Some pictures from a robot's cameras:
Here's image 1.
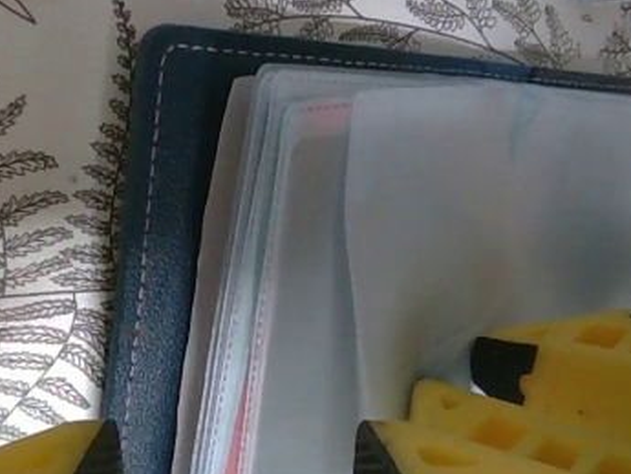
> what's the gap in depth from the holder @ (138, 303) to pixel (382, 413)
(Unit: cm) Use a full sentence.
Subtracting the depth of the holder @ (138, 303) from that of pixel (382, 413) gives 4.0 centimeters.
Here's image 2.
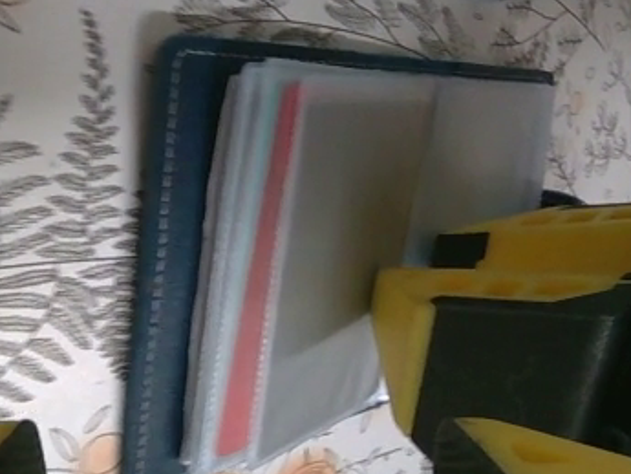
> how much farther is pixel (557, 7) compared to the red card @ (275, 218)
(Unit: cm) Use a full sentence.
How much farther pixel (557, 7) is than the red card @ (275, 218) from the camera: 9.2 centimeters.
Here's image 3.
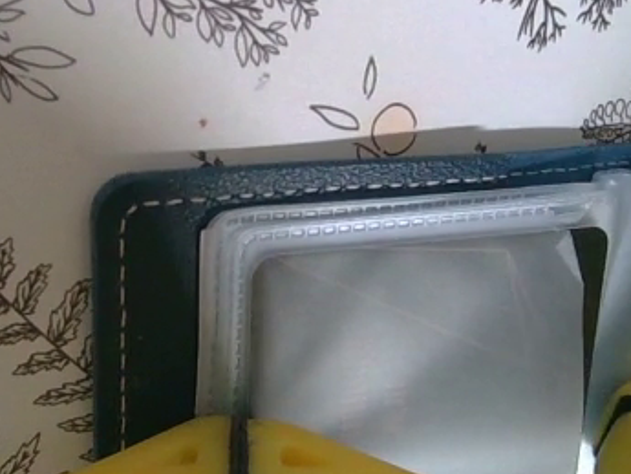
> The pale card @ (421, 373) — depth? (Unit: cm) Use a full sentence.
The pale card @ (421, 373) lies at roughly 10.7 centimeters from the camera.
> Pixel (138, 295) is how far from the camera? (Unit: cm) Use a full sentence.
Measured from the camera, pixel (138, 295) is 8.4 centimeters away.
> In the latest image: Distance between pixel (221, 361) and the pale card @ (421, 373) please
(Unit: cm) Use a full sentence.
A straight line from pixel (221, 361) to the pale card @ (421, 373) would be 3.2 centimeters long.
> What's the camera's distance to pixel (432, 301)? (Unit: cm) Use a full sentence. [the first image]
In camera coordinates, pixel (432, 301) has a depth of 16.2 centimeters.
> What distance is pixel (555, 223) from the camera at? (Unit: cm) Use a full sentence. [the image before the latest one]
From the lens, pixel (555, 223) is about 20.2 centimeters away.
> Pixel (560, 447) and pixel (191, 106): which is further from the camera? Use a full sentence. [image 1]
For pixel (560, 447) versus pixel (191, 106), the deeper object is pixel (560, 447).
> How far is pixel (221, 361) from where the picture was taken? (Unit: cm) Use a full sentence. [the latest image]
Pixel (221, 361) has a depth from the camera of 9.0 centimeters.
